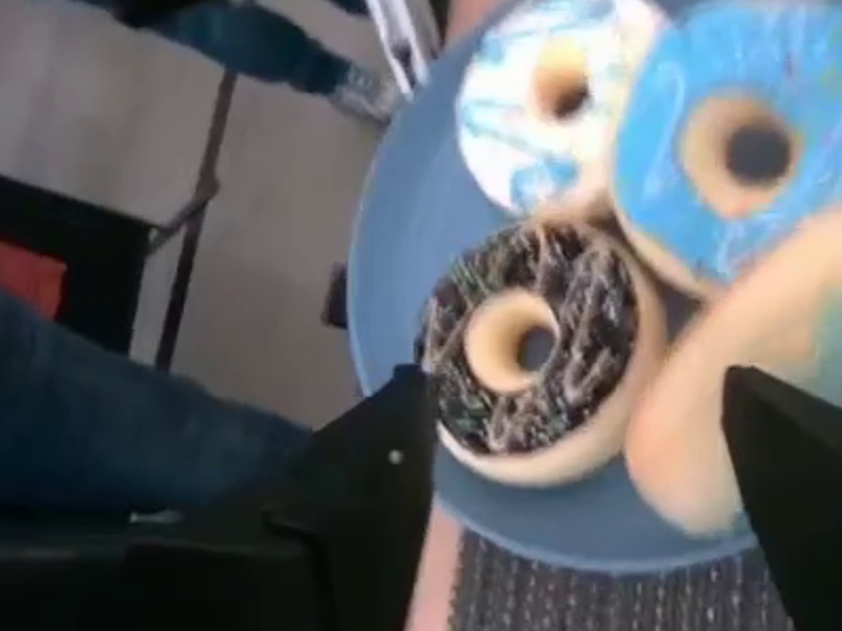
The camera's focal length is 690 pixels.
To spot the blue-iced donut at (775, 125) near the end of an edge-to-edge sweep of the photo, should the sweep begin at the right or left edge?
Answer: Left.
Would an arrow drawn from the gripper pointing away from the blue-iced donut aim to the left or right?
Answer: Left.
